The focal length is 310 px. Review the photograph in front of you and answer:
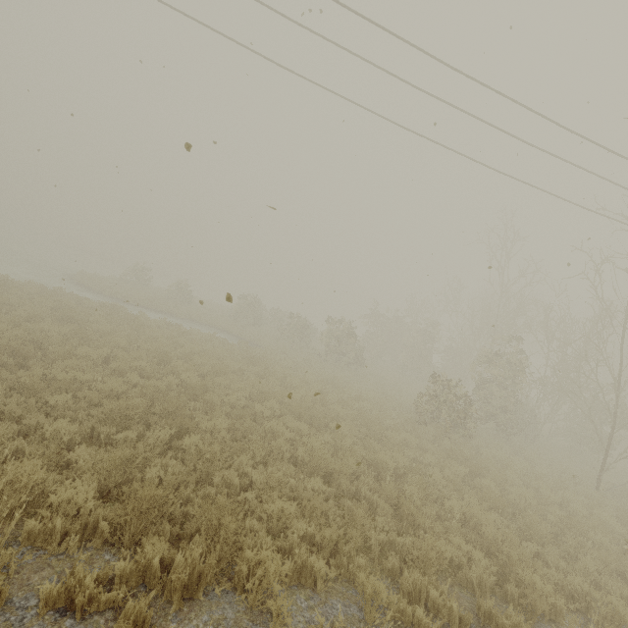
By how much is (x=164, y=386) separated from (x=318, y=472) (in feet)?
16.2

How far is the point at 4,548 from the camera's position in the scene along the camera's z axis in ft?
12.0

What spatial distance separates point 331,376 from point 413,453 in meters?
7.48

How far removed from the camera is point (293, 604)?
4.06 meters

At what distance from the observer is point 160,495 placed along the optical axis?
4.52 metres

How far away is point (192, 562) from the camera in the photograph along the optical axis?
3828 mm

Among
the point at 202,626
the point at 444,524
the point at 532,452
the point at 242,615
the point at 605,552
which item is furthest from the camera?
the point at 532,452

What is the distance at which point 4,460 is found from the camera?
16.9 feet

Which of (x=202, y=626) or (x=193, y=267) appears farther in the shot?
(x=193, y=267)

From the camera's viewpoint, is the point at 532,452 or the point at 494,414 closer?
the point at 532,452

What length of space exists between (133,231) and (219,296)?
33299 mm

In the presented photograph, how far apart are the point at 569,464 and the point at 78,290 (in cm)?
3068

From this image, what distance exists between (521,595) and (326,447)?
4.75 meters

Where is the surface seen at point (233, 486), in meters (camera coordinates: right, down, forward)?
(-1.54, 3.27, 5.96)

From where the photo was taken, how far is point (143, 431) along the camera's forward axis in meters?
6.96

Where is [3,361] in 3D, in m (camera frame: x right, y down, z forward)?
(-7.77, 1.19, 7.85)

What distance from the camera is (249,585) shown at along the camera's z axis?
3.92 metres

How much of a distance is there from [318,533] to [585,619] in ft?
16.3

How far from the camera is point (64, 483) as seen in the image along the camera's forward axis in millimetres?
4570

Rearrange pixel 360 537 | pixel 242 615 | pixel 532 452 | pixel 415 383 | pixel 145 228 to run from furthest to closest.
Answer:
1. pixel 145 228
2. pixel 415 383
3. pixel 532 452
4. pixel 360 537
5. pixel 242 615

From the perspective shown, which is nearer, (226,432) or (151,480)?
(151,480)

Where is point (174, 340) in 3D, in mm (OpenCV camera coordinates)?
(-6760, 1305, 15180)

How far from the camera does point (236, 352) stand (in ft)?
53.3
